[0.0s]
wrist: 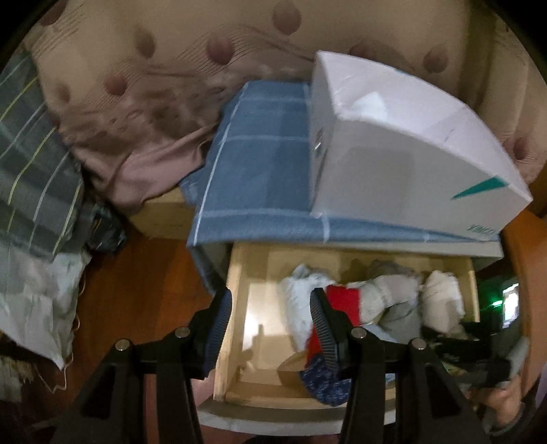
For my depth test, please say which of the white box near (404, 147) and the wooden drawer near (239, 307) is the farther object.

wooden drawer

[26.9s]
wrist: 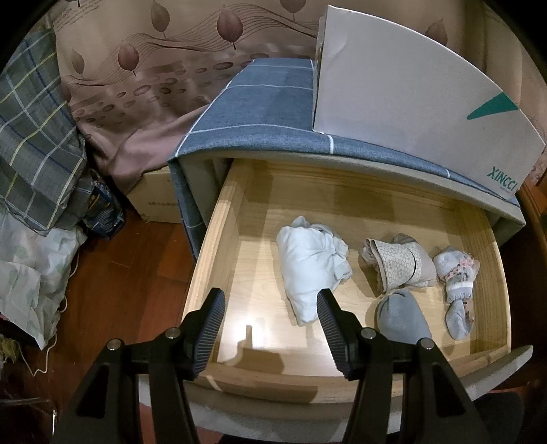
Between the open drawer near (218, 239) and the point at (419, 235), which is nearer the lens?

open drawer near (218, 239)

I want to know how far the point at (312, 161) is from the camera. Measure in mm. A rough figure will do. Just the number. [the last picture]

160

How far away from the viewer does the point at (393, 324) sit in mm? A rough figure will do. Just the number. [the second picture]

180

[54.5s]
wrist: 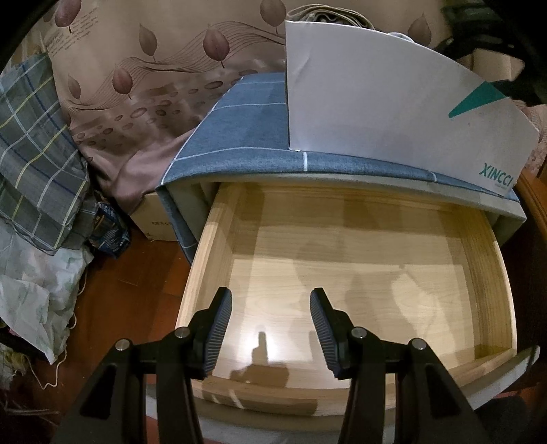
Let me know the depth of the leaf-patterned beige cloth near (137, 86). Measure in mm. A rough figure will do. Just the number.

360

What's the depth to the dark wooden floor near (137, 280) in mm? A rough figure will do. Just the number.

617

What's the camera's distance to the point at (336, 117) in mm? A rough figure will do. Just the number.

143

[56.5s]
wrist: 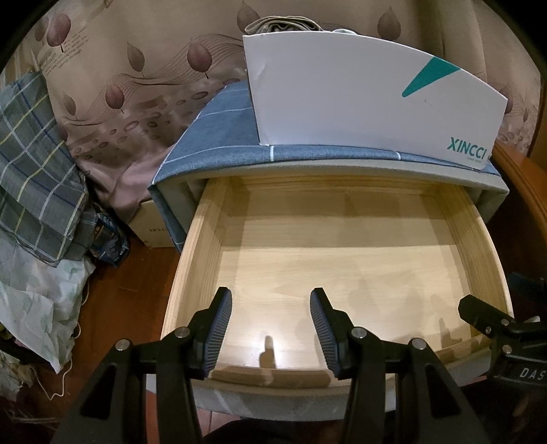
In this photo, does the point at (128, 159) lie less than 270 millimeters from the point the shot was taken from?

No

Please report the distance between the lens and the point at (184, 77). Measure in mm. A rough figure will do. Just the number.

380

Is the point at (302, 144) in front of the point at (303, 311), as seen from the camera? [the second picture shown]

Yes

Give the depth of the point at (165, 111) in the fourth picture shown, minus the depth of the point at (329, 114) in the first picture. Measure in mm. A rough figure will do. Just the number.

315

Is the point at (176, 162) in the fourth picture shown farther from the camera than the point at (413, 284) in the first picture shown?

No

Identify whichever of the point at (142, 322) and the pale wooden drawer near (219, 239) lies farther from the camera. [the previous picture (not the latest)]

point at (142, 322)

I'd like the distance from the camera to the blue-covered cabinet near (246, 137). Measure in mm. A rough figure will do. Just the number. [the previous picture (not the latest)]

194

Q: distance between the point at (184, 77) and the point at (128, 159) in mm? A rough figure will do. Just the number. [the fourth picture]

351

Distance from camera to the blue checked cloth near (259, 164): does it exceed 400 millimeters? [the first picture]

No

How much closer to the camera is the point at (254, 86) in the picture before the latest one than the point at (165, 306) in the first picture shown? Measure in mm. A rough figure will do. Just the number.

297

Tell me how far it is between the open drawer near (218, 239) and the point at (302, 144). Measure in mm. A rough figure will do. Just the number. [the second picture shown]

112

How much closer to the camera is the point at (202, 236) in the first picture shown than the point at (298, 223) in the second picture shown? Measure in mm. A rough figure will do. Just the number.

46

